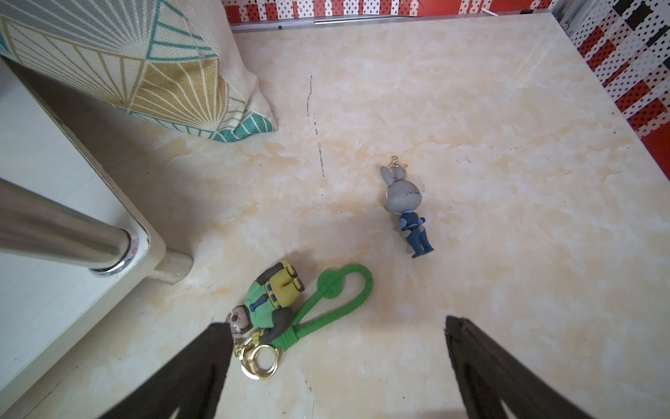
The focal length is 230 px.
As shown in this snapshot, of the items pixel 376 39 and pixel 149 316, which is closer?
pixel 149 316

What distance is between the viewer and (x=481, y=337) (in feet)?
0.262

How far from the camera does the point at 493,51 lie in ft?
1.074

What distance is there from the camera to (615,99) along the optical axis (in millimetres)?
344

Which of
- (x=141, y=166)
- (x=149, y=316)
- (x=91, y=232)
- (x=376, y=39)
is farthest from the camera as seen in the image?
(x=376, y=39)

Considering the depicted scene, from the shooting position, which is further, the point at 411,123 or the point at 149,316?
the point at 411,123

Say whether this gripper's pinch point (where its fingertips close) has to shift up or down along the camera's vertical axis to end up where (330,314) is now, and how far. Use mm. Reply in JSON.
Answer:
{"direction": "down", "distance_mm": 33}

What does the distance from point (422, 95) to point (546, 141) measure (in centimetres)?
14.5

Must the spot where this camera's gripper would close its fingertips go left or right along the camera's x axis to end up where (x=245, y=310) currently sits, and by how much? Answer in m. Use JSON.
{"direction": "left", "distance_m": 0.073}

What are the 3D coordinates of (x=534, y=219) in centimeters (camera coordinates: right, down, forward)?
(18.9, 1.2, 22.5)

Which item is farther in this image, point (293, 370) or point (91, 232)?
point (293, 370)

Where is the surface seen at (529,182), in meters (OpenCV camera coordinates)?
(0.198, -0.022, 0.242)

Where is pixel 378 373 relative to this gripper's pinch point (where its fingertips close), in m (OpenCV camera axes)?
(0.030, 0.068, 0.084)

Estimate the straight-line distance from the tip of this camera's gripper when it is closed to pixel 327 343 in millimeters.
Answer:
107

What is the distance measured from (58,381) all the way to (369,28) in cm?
49.4

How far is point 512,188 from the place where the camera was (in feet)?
0.786

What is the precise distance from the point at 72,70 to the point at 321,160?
210 mm

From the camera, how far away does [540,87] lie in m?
0.297

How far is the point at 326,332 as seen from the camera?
0.628 ft

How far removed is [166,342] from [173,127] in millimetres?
192

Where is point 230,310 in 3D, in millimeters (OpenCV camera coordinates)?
(-91, 83, 200)

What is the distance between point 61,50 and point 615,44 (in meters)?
0.636

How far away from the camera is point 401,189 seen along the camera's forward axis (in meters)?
0.212

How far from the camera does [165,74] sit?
0.190 meters

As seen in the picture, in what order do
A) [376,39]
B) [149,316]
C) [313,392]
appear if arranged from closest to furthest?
1. [313,392]
2. [149,316]
3. [376,39]

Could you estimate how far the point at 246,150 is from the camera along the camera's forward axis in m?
0.269

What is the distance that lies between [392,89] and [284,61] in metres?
0.156
